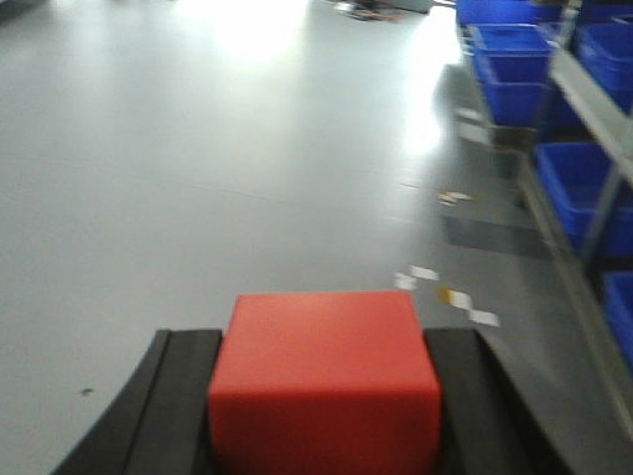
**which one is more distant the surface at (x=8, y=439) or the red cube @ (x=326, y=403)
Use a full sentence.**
Seen from the camera, of the surface at (x=8, y=439) and the red cube @ (x=326, y=403) the further one is the surface at (x=8, y=439).

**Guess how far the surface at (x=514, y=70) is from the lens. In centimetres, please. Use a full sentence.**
Relative to the camera, the surface at (x=514, y=70) sits at a depth of 245.5 cm.

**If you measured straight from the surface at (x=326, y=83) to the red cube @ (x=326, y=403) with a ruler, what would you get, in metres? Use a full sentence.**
The distance of the surface at (x=326, y=83) from the red cube @ (x=326, y=403) is about 3.036 m.

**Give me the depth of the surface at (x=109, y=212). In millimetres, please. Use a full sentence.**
The range from the camera to the surface at (x=109, y=212) is 1865 mm.

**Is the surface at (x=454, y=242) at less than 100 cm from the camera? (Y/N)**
N

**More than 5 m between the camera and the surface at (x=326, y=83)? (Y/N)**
N

